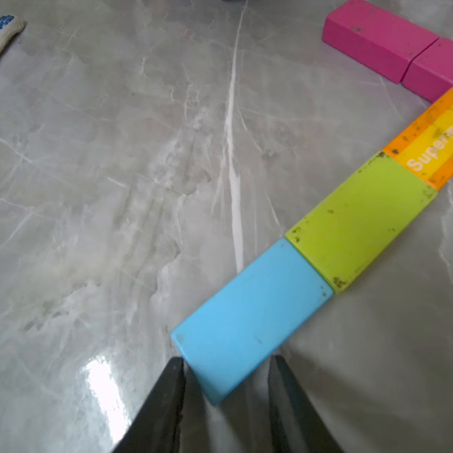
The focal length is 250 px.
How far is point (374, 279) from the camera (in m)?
0.109
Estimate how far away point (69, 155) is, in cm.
15.5
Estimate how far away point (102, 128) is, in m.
0.162
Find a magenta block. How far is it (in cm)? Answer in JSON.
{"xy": [448, 65], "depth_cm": 13.5}
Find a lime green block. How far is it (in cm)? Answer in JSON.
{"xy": [342, 234], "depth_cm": 10.3}
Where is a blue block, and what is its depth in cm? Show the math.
Position in the image: (242, 324)
Opposite edges: (192, 369), (309, 263)
Span in pixels = √((309 − 192)² + (369 − 263)²) = 158 px
Real span ≈ 5.7 cm
Depth = focal length × real span ÷ span in pixels = 250 × 5.7 ÷ 158 = 9.0 cm
